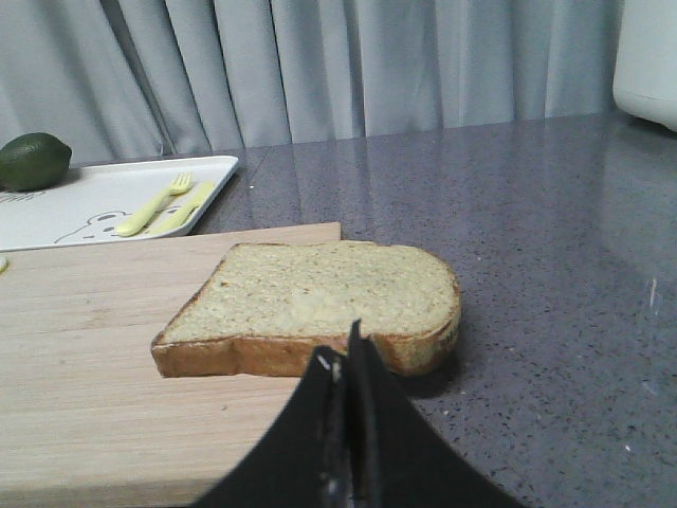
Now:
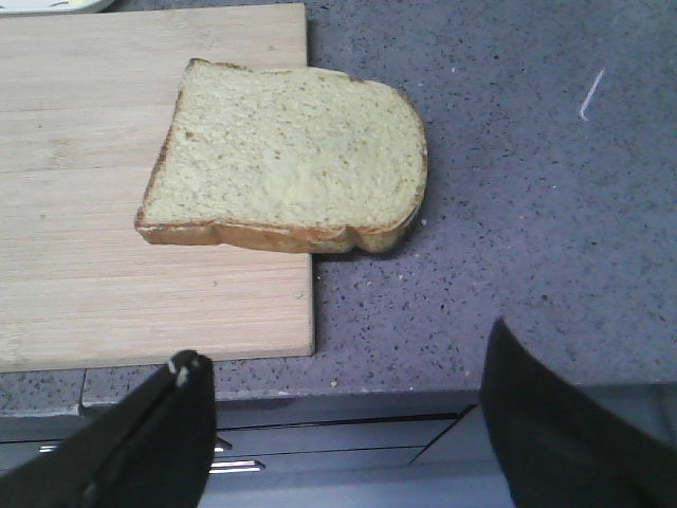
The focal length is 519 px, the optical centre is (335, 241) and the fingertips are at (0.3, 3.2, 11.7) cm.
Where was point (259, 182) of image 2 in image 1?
[285, 309]
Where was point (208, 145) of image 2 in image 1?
[240, 288]
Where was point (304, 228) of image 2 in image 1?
[328, 337]
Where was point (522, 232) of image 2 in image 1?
[584, 369]
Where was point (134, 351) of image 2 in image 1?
[114, 476]
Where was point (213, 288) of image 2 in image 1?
[221, 412]
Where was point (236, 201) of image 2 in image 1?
[259, 322]
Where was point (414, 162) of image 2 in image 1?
[444, 291]
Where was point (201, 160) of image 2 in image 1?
[231, 298]
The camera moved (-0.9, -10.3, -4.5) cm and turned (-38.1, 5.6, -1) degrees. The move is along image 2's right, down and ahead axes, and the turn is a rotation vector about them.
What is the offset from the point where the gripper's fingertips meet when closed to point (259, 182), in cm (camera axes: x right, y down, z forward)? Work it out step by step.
Match in image 1: (285, 309)
Lens distortion: small
With the camera's turn undone = (285, 309) rotated by (38.1, -5.6, 1) degrees = (221, -70)
Disparity in y = -70 - 182 = -252 px
Pixels from centre = -70 - 241 = -311 px
Depth = (focal length * move down - pixels from centre * move ahead) / disparity = (519 * (-10.3) - (-311) * (-4.5)) / (-252) = (-5345.7 - 1399.5) / (-252) = -6745.2 / (-252) = 26.8 cm
Right of the camera = (x - centre x) * depth / focal length = (259 - 335) * 26.8 / 519 = -3.9 cm
Down from the camera = (y - centre y) * depth / focal length = (182 - 241) * 26.8 / 519 = -3.0 cm
Offset = (right, down, depth) - fingertips = (-3.9, -3.0, 26.8) - (0.3, 3.2, 11.7) = (-4.2, -6.2, 15.1) cm
Would the fingertips close on that exact spot? no
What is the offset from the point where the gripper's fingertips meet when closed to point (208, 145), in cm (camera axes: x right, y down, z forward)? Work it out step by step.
Match in image 1: (240, 288)
Lens distortion: small
With the camera's turn undone = (240, 288) rotated by (38.1, -5.6, 1) degrees = (163, -102)
Disparity in y = -102 - 145 = -247 px
Pixels from centre = -102 - 241 = -343 px
Depth = (focal length * move down - pixels from centre * move ahead) / disparity = (519 * (-10.3) - (-343) * (-4.5)) / (-247) = (-5345.7 - 1543.5) / (-247) = -6889.2 / (-247) = 27.9 cm
Right of the camera = (x - centre x) * depth / focal length = (208 - 335) * 27.9 / 519 = -6.8 cm
Down from the camera = (y - centre y) * depth / focal length = (145 - 241) * 27.9 / 519 = -5.2 cm
Offset = (right, down, depth) - fingertips = (-6.8, -5.2, 27.9) - (0.3, 3.2, 11.7) = (-7.1, -8.4, 16.2) cm
Would the fingertips close on that exact spot? no
